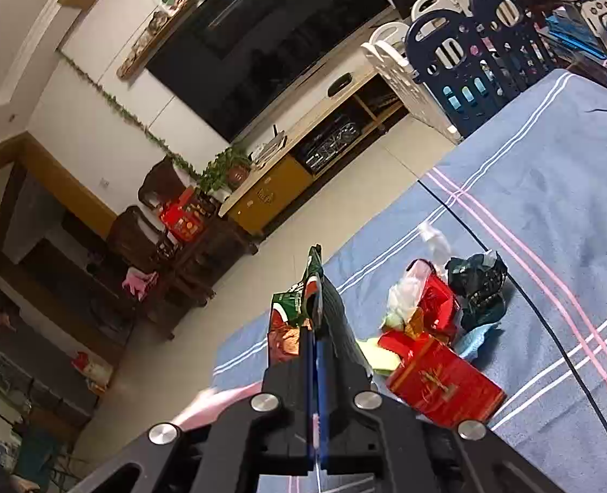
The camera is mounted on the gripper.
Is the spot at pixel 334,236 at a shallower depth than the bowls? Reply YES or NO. no bowls visible
quick q: the spot at pixel 255,215 farther from cam than the spot at pixel 179,444? Reply YES or NO. YES
Find the distance between the dark crumpled bag and the camera. I need it in centimeters. Number only. 29
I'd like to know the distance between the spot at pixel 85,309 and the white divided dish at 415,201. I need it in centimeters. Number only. no white divided dish in view
